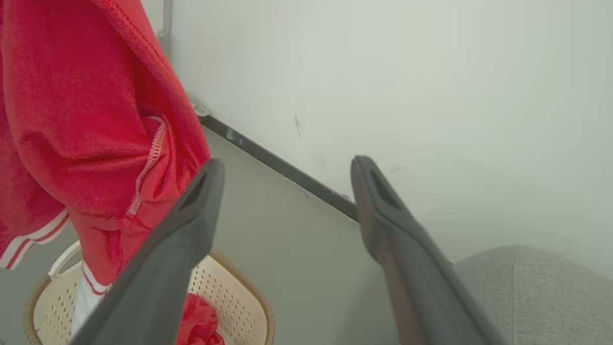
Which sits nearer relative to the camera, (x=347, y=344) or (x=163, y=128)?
(x=163, y=128)

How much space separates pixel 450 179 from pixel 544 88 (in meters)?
0.23

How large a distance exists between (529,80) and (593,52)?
0.09m

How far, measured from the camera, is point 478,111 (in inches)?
25.02

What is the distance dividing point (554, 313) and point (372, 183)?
36.7 centimetres

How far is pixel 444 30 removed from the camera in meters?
0.61

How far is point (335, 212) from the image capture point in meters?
0.91

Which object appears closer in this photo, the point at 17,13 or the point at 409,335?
the point at 409,335

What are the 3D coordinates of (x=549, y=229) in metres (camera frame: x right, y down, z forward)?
(0.476, 0.111, 0.664)

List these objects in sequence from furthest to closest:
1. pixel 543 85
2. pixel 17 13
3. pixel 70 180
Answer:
1. pixel 543 85
2. pixel 70 180
3. pixel 17 13

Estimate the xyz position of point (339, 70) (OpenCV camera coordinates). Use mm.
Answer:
(72, -228, 729)

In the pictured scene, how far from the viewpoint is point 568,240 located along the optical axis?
0.66 metres

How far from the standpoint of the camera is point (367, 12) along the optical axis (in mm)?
653

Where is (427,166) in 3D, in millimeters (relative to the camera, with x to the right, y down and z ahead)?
(262, -13, 727)

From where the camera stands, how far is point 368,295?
728mm

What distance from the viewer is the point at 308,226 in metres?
0.84

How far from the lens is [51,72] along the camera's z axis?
0.465 feet

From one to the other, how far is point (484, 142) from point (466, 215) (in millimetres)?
170

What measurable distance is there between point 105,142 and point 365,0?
62.3cm

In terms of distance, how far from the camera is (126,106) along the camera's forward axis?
16.3 centimetres

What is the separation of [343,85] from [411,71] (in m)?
0.15

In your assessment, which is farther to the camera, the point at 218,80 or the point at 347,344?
the point at 218,80

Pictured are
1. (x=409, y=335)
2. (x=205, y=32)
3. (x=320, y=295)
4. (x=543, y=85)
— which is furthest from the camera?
(x=205, y=32)
